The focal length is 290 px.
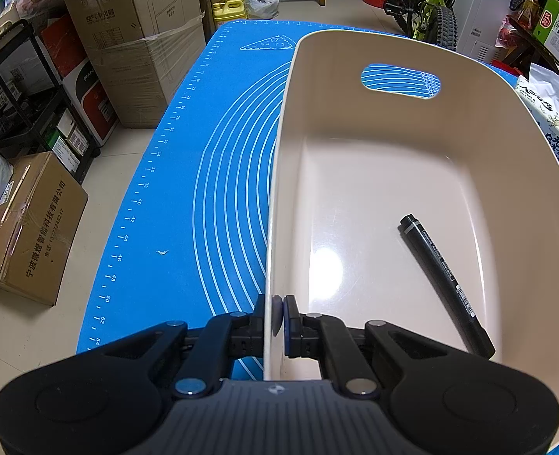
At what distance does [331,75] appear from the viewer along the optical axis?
22.9 cm

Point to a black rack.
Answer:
(23, 93)

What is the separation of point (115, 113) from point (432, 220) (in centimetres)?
111.3

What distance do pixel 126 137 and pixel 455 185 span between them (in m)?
1.047

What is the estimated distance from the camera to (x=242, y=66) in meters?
0.361

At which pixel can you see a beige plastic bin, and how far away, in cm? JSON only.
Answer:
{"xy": [510, 141], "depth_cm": 18.7}

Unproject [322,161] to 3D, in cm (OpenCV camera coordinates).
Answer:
(4.1, -6.4, 27.5)

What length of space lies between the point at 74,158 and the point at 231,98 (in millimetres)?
791

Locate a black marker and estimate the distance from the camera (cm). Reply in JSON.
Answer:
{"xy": [446, 285], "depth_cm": 20.4}

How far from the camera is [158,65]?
2.347ft

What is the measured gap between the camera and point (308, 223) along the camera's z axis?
0.798 feet

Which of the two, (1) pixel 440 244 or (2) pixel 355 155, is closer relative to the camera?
(1) pixel 440 244

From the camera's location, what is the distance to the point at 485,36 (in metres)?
0.898

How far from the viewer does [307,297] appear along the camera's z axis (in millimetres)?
215

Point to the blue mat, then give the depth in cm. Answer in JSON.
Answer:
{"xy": [183, 195], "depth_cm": 26.3}

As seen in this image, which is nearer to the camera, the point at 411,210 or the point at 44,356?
the point at 411,210

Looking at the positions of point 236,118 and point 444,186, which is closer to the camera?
point 444,186

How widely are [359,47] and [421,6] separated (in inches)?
31.59

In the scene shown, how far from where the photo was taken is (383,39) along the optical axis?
19.9 cm

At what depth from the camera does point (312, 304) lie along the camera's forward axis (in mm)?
212

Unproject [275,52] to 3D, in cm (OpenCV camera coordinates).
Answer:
(-0.5, -25.9, 37.8)
